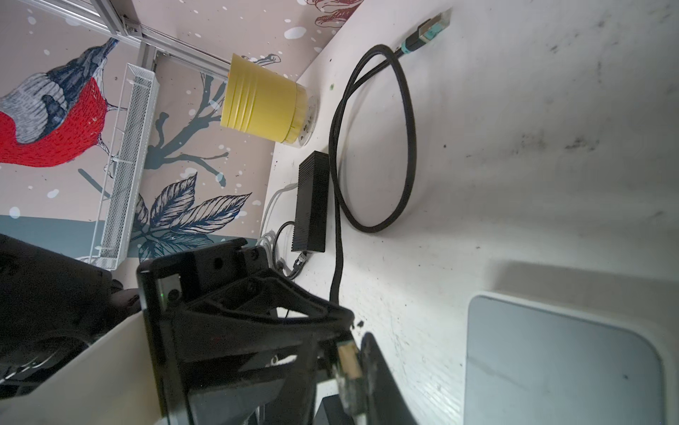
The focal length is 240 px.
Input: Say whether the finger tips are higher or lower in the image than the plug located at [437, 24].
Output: The finger tips are lower in the image.
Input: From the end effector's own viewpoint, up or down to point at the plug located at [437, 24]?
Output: To face the plug located at [437, 24] head-on, the arm should shift in its camera frame up.
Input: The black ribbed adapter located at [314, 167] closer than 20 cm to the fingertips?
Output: No.
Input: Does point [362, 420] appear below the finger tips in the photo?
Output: Yes.
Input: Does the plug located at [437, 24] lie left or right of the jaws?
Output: Relative to my fingers, the plug located at [437, 24] is on my right.
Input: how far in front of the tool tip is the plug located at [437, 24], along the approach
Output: The remaining forward travel before the fingers are even with the plug located at [437, 24] is 18.4 cm.
